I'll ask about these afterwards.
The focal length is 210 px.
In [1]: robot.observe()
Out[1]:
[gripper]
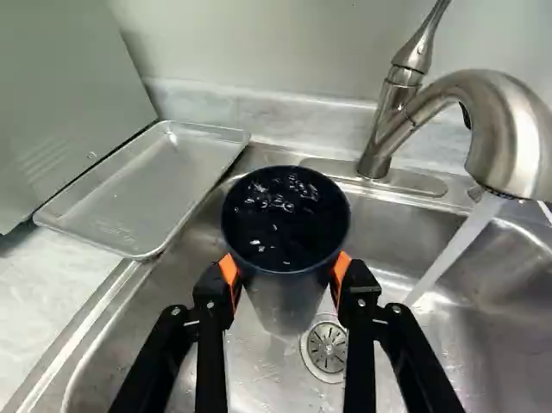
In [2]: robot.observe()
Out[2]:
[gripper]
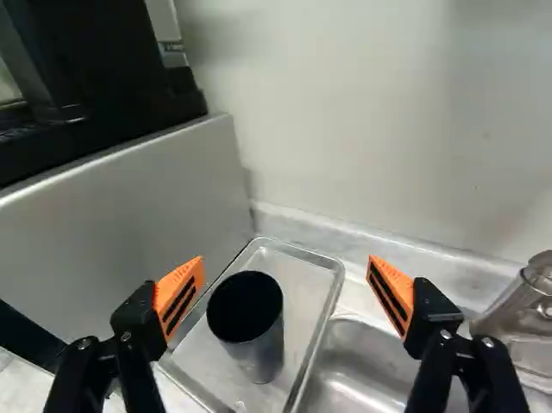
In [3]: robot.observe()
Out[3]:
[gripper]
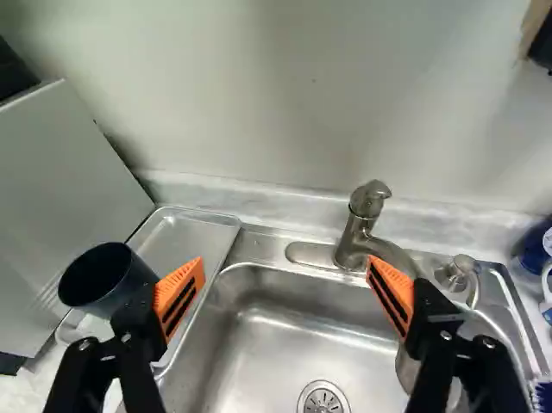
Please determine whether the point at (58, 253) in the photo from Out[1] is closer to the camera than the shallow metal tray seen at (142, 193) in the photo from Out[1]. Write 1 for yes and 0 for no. 1
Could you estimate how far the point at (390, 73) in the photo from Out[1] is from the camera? 261 millimetres.
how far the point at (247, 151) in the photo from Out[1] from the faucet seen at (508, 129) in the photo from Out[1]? 397 millimetres.
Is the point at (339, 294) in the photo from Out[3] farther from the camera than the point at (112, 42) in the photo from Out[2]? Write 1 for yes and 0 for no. 1
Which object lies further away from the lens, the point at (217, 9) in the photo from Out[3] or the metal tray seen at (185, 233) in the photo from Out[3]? The metal tray seen at (185, 233) in the photo from Out[3].
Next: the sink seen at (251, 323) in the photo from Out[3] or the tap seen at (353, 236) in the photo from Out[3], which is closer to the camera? The tap.
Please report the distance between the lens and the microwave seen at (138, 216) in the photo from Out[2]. 256 millimetres.
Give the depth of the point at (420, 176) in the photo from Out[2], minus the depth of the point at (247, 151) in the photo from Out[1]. -100 millimetres.
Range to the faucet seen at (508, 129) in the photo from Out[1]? 120 millimetres.
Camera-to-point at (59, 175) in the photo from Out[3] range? 321 millimetres.
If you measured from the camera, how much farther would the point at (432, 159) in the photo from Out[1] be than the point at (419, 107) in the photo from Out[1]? 188 millimetres.
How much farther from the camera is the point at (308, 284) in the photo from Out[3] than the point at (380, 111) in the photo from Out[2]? 124 millimetres.
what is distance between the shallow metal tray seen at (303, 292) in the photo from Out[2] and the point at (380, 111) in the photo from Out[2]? 361 millimetres.
